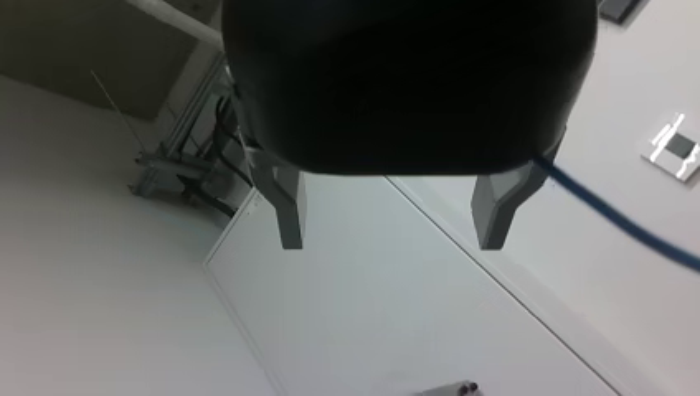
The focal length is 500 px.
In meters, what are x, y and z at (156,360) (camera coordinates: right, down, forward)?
(-0.503, 0.370, 1.269)

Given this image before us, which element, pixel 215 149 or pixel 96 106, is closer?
pixel 215 149

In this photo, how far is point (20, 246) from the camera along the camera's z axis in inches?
51.90

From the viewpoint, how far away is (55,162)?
1733mm

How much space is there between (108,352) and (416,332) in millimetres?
737

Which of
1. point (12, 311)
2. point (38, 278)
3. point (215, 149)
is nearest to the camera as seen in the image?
point (12, 311)

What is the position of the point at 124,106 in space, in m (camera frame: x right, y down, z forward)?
(-1.098, -0.511, 2.395)

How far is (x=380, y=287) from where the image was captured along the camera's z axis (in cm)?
129.1

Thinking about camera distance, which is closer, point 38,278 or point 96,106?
point 38,278

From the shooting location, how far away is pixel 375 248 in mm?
1318

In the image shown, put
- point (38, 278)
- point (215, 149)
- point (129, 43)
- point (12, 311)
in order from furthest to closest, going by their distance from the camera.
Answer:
1. point (129, 43)
2. point (215, 149)
3. point (38, 278)
4. point (12, 311)

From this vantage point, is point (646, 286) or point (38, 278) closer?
point (646, 286)

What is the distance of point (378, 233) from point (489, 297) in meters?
0.340

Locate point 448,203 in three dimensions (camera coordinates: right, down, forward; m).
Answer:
(0.272, -0.029, 1.475)

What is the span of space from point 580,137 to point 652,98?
0.192m

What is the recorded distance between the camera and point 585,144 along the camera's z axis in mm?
1359

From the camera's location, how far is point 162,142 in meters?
1.883

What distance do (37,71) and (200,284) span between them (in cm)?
123.2

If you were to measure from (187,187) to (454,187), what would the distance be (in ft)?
3.573

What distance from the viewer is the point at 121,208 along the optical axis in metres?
1.733

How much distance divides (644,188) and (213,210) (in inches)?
61.22

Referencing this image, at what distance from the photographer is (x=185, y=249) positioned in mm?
1759

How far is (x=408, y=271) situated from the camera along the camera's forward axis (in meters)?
1.248
